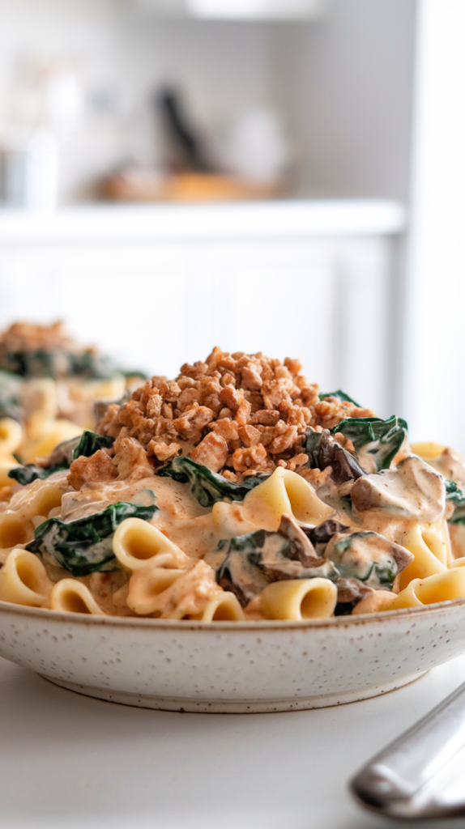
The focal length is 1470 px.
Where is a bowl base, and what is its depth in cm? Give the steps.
Pixel: (233, 703)
Edges: (44, 678), (425, 670)
Span in the image = √((425 − 44)² + (678 − 670)²) = 381 px
Real span ≈ 14.0 cm
Depth = focal length × real span ÷ span in the image = 1470 × 14.0 ÷ 381 = 54.0 cm
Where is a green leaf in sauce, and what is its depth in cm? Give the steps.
Pixel: (85, 538)
Edges: (31, 551), (156, 510)
Span in the image = √((156 − 31)² + (551 − 510)²) = 132 px
Real span ≈ 5.0 cm
Depth = focal length × real span ÷ span in the image = 1470 × 5.0 ÷ 132 = 55.7 cm
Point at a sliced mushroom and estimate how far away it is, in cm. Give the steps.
Pixel: (402, 491)
Edges: (351, 491), (444, 491)
Span in the image = 444 − 351 = 93 px
Real span ≈ 3.7 cm
Depth = focal length × real span ÷ span in the image = 1470 × 3.7 ÷ 93 = 58.5 cm
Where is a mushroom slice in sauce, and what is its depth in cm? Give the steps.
Pixel: (270, 560)
Edges: (216, 570), (330, 561)
Span in the image = √((330 − 216)² + (570 − 561)²) = 114 px
Real span ≈ 4.2 cm
Depth = focal length × real span ÷ span in the image = 1470 × 4.2 ÷ 114 = 54.2 cm
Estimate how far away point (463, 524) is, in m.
0.609
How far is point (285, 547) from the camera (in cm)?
53.9
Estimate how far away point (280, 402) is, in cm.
59.3
